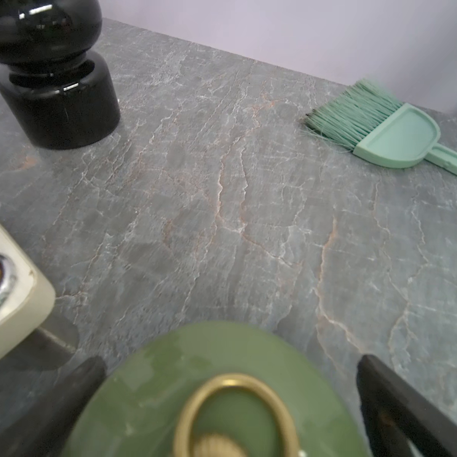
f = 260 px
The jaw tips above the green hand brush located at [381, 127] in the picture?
no
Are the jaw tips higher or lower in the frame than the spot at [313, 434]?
higher
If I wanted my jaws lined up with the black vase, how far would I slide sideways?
5.2 in left
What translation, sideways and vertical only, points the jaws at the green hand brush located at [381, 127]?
6.4 in right; 2.1 in up
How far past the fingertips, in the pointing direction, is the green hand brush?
around 8.6 in
